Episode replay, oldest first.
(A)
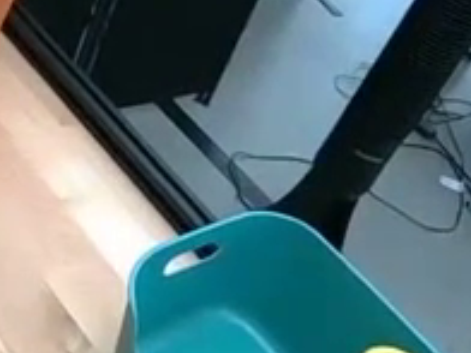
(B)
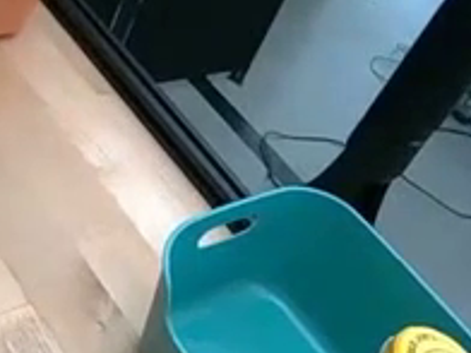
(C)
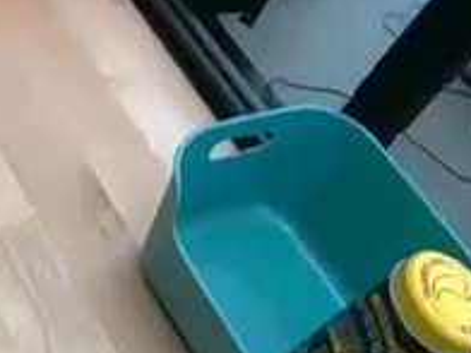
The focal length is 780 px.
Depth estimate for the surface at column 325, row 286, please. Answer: Relative to the camera, the surface at column 325, row 286 sits at a depth of 0.47 metres.
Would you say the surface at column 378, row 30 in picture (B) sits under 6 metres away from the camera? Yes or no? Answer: Yes
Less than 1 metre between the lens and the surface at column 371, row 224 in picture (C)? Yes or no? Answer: Yes
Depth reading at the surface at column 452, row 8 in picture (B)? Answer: The distance between the lens and the surface at column 452, row 8 in picture (B) is 1.53 metres.
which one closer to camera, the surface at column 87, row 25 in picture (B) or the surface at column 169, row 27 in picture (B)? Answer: Weighing the surface at column 87, row 25 in picture (B) against the surface at column 169, row 27 in picture (B) for camera distance, the nearer is the surface at column 87, row 25 in picture (B).
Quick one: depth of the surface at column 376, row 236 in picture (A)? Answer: The range from the camera to the surface at column 376, row 236 in picture (A) is 2.15 metres.
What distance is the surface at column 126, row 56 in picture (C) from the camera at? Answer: The z-distance from the camera to the surface at column 126, row 56 in picture (C) is 0.52 metres.
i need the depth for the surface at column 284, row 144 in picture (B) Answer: The estimated depth of the surface at column 284, row 144 in picture (B) from the camera is 2.15 metres.
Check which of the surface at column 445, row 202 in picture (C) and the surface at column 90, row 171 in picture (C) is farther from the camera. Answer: Ranking the surface at column 445, row 202 in picture (C) and the surface at column 90, row 171 in picture (C) by depth, the farther comes out as the surface at column 445, row 202 in picture (C).
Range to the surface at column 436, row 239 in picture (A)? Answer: Along the camera's viewing axis, the surface at column 436, row 239 in picture (A) is 2.26 metres out.
